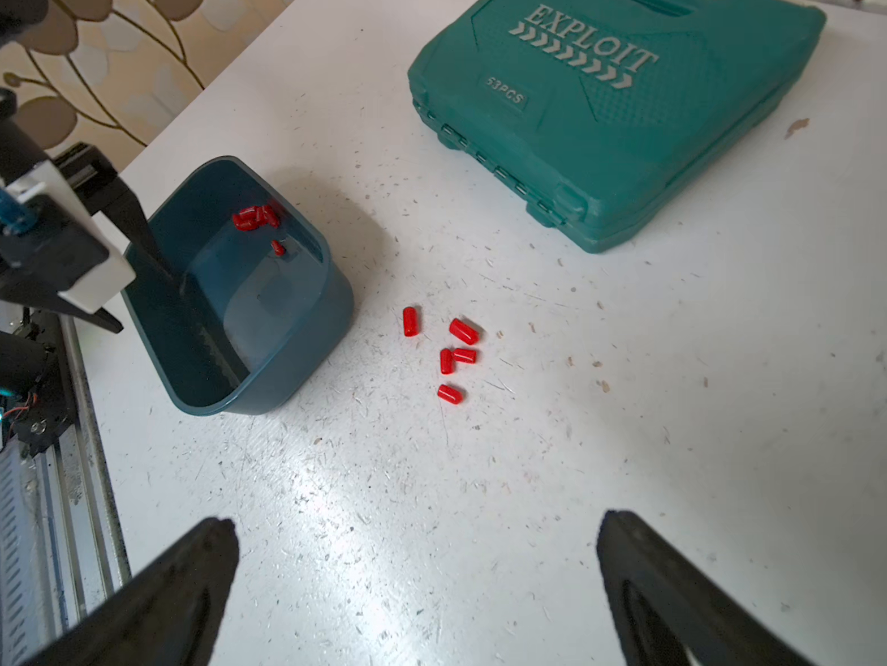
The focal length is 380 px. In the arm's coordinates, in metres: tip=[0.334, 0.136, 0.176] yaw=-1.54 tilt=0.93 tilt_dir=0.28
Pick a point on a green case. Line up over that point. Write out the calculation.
Green case: pixel (594, 93)
Spot straight below the gripper: (494, 521)
Offset right in the image: about 0.099 m
Offset up in the image: about 0.255 m
Image right, in the arm's axes = (cos(yaw), sin(yaw)) = (cos(-1.54), sin(-1.54)) = (0.031, -1.000)
Image up, in the arm's axes = (-sin(yaw), cos(yaw)) = (1.000, 0.031)
Move = offset right * image right + offset up * image up = 0.099 * (0.031, -1.000) + 0.255 * (1.000, 0.031) = (0.258, -0.091) m
Goal = tip + move = (0.334, 0.136) + (0.258, -0.091) = (0.592, 0.045) m
Length of the move = sqrt(0.258^2 + (-0.091)^2) = 0.274 m
Lined up before moving (within 0.02 m)? 0.274 >= 0.02, so no
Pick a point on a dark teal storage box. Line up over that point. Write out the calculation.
Dark teal storage box: pixel (240, 327)
Spot straight below the gripper: (494, 521)
Offset right in the image: about -0.236 m
Offset up in the image: about 0.160 m
Image right, in the arm's axes = (cos(yaw), sin(yaw)) = (cos(-1.54), sin(-1.54)) = (0.031, -1.000)
Image up, in the arm's axes = (-sin(yaw), cos(yaw)) = (1.000, 0.031)
Move = offset right * image right + offset up * image up = -0.236 * (0.031, -1.000) + 0.160 * (1.000, 0.031) = (0.153, 0.241) m
Goal = tip + move = (0.334, 0.136) + (0.153, 0.241) = (0.487, 0.377) m
Length of the move = sqrt(0.153^2 + 0.241^2) = 0.285 m
Lined up before moving (within 0.02 m)? 0.285 >= 0.02, so no
